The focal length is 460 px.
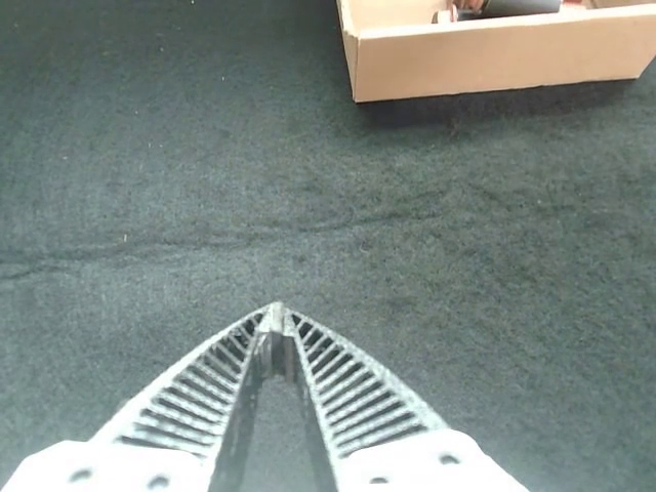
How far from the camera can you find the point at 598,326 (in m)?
0.168

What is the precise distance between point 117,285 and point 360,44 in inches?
5.44

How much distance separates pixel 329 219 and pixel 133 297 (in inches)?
3.25

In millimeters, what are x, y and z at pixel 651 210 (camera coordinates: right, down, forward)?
(132, -15, 189)

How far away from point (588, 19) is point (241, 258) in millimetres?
173

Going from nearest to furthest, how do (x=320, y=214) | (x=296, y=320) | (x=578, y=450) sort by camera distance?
(x=296, y=320) → (x=578, y=450) → (x=320, y=214)

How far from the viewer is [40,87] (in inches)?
9.03

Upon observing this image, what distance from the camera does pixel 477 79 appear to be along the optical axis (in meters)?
0.216

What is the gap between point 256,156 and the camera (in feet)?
0.683

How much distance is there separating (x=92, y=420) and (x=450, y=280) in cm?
13.8

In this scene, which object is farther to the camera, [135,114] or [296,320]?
[135,114]

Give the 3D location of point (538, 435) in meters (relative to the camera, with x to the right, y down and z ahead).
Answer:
(0.070, 0.062, 0.154)

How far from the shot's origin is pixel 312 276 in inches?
7.12

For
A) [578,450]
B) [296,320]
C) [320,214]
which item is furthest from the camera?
[320,214]

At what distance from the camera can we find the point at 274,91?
8.89 inches

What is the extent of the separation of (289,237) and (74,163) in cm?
10.5

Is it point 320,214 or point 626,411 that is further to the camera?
point 320,214

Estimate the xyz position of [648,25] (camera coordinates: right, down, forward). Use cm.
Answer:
(13.7, -9.4, 19.5)

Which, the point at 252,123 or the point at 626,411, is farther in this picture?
the point at 252,123

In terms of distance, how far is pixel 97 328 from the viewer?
0.569 feet

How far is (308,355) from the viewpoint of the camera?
104 millimetres

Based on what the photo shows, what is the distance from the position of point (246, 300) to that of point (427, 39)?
0.429 feet

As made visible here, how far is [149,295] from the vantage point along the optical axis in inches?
7.03
